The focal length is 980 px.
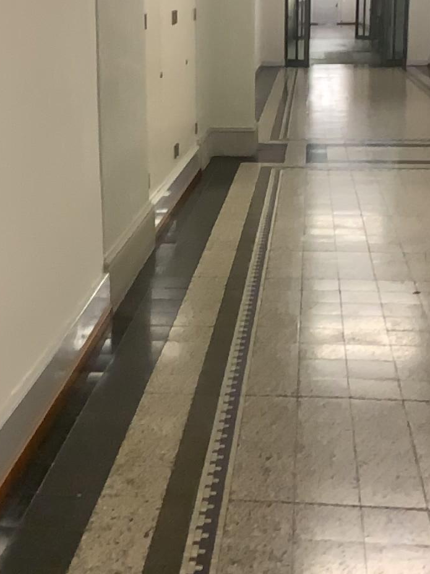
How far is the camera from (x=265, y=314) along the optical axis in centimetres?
473

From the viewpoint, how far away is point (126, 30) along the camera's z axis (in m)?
4.75

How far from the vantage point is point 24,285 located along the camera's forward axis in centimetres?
352

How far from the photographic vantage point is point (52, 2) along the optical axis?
3665 millimetres

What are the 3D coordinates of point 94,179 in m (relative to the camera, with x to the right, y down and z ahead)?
(-0.55, -0.49, 4.43)

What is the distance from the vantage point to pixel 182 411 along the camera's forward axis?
371 cm

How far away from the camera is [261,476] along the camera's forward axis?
10.6 feet

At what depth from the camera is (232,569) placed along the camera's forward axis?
2.73 m

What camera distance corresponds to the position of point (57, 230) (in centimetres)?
393

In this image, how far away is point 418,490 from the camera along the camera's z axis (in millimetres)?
3121

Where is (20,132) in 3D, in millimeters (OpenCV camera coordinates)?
(-673, -530, 3356)

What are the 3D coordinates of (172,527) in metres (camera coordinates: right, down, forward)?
(-0.12, 0.69, 2.94)
